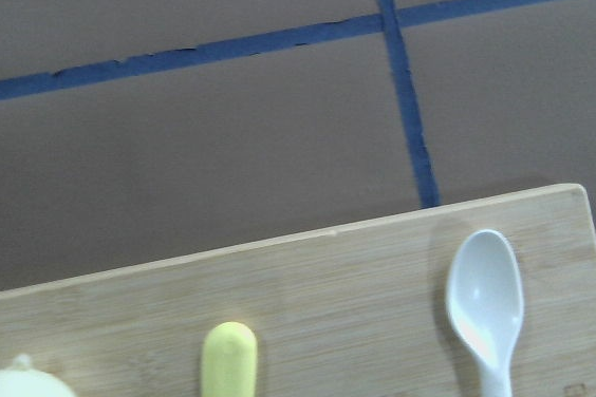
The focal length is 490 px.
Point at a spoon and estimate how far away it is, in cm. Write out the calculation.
Location: (484, 291)
Edge pixels: (447, 313), (523, 313)
Span in the image = 523 - 447 = 76 px
Actual span ≈ 3.4 cm
Depth = focal length * actual span / span in the image = 490 * 3.4 / 76 = 21.9 cm
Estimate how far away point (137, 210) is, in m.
0.230
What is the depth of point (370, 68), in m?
0.246
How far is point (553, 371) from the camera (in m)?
0.218
